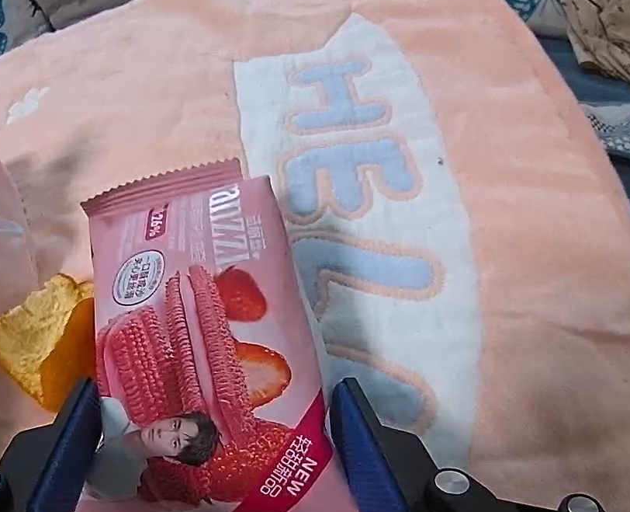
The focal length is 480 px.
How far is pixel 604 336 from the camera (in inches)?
5.11

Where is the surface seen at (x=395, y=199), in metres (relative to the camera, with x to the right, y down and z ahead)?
(0.031, -0.021, 0.180)

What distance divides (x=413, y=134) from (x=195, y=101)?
4.77 inches

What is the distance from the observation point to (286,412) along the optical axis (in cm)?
10.9

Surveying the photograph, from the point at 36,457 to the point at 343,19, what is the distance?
0.281 m

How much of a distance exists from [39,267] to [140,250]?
0.095 meters

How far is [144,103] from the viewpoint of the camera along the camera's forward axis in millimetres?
257

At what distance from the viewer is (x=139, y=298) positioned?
122mm

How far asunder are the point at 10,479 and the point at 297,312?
3.24 inches

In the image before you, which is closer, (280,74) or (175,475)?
(175,475)

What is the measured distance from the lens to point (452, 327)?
5.69 inches

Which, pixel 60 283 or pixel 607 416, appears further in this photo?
pixel 60 283

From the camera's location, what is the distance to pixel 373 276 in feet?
0.531

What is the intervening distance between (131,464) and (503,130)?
18.5 centimetres

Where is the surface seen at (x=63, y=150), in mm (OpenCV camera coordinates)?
(-146, -64, 250)

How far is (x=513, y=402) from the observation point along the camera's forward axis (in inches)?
4.96

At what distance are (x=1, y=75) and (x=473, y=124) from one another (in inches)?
16.63

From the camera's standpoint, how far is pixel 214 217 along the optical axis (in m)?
0.141

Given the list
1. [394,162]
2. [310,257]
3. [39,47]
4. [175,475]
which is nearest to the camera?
[175,475]

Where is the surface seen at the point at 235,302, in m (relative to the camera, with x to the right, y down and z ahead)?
(-0.021, 0.012, 0.123)

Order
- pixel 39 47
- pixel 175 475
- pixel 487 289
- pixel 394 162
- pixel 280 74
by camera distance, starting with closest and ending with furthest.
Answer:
pixel 175 475, pixel 487 289, pixel 394 162, pixel 280 74, pixel 39 47

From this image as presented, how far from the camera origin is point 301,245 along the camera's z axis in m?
0.175

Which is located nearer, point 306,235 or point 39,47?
point 306,235
